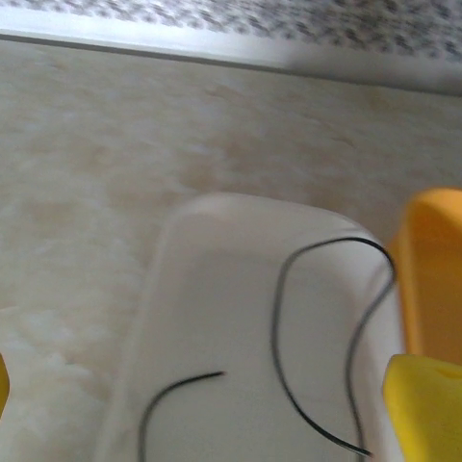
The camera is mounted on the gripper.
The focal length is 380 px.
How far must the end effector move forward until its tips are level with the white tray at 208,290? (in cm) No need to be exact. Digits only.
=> 19
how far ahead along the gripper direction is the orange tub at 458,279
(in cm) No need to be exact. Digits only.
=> 21
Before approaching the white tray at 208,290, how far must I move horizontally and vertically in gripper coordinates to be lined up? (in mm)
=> right by 11, then down by 107
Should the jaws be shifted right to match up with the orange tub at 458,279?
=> yes
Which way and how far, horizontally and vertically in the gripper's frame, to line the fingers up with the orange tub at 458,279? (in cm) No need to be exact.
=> right by 23, then down by 11
